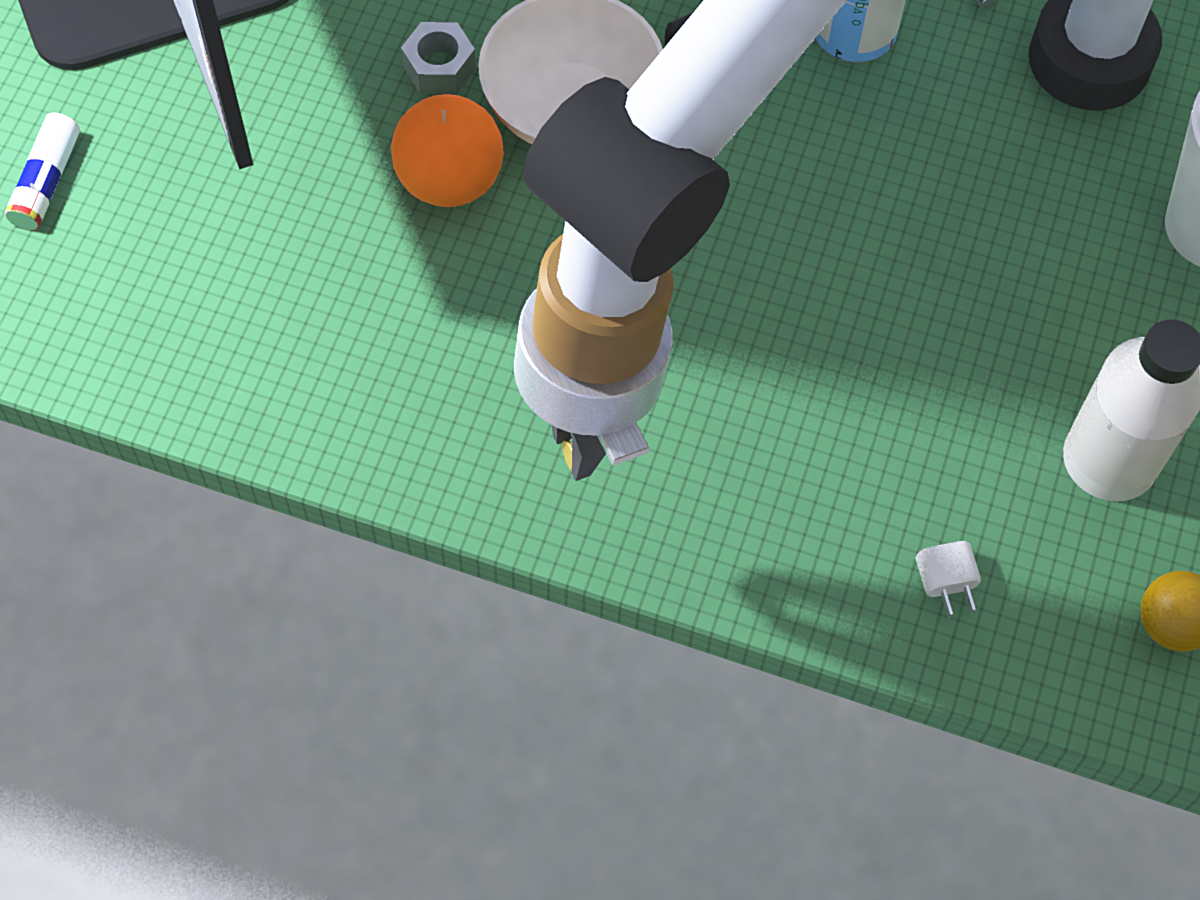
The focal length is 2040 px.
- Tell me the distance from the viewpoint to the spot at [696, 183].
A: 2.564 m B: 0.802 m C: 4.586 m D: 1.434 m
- B
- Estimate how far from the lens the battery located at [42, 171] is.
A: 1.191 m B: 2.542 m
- A
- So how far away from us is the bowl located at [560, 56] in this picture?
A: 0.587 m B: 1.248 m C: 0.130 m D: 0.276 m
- B
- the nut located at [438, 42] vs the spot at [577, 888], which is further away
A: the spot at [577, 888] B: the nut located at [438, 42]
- A
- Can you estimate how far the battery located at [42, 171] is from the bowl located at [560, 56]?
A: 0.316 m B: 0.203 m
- A
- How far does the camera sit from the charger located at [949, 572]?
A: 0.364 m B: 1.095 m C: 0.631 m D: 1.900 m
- B
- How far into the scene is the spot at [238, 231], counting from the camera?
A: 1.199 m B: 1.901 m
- A
